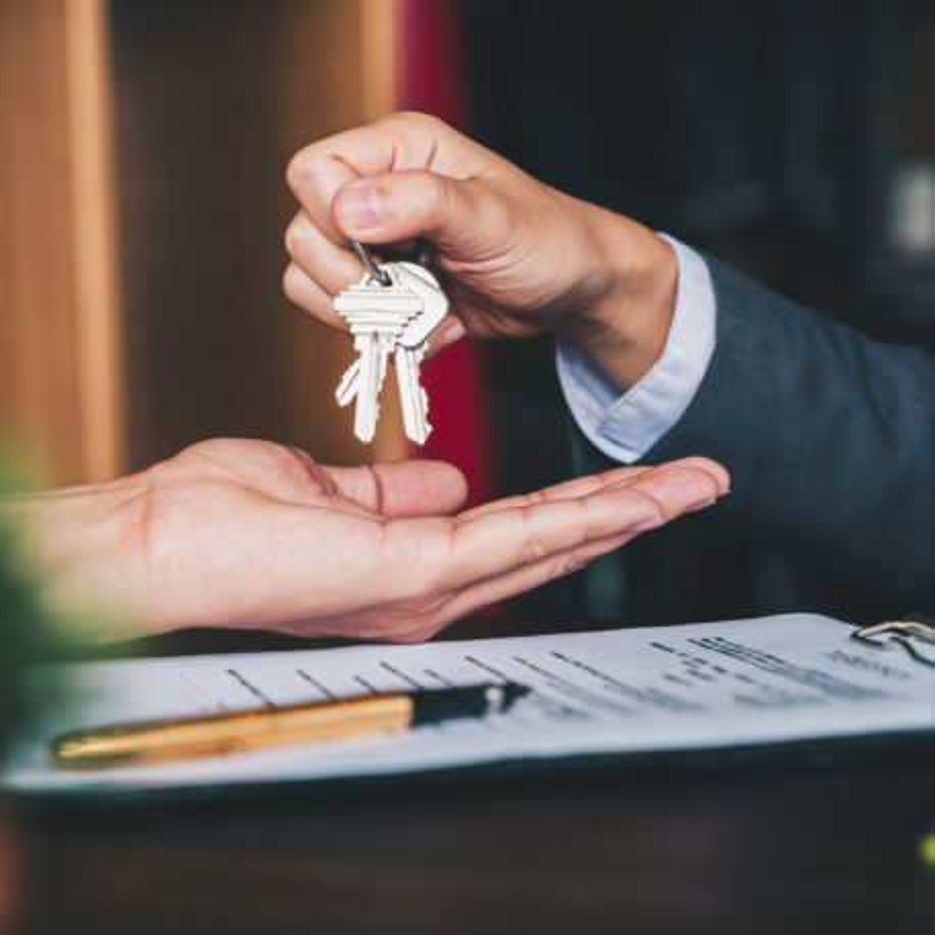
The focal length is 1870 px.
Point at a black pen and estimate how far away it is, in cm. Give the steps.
Pixel: (276, 727)
Edge pixels: (52, 752), (529, 691)
Span in pixels = sqrt((529 - 52)**2 + (752 - 691)**2) = 481 px
Physical span ~ 11.5 cm
Distance = focal length * physical span / span in pixels = 1870 * 11.5 / 481 = 44.7 cm
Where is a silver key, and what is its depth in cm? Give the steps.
Pixel: (417, 348)
Edge pixels: (411, 439), (421, 266)
Span in pixels = sqrt((421 - 411)**2 + (439 - 266)**2) = 173 px
Physical span ~ 5.6 cm
Distance = focal length * physical span / span in pixels = 1870 * 5.6 / 173 = 60.5 cm
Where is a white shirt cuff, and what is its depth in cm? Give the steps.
Pixel: (660, 384)
Edge pixels: (593, 444), (711, 284)
Span in pixels = sqrt((711 - 593)**2 + (444 - 284)**2) = 199 px
Physical span ~ 7.8 cm
Distance = focal length * physical span / span in pixels = 1870 * 7.8 / 199 = 73.3 cm
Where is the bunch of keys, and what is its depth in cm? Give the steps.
Pixel: (386, 335)
Edge pixels: (370, 439), (392, 264)
Span in pixels = sqrt((392 - 370)**2 + (439 - 264)**2) = 176 px
Physical span ~ 5.7 cm
Distance = focal length * physical span / span in pixels = 1870 * 5.7 / 176 = 60.6 cm
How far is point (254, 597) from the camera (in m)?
0.548
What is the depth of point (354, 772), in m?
0.429
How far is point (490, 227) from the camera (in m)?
0.625
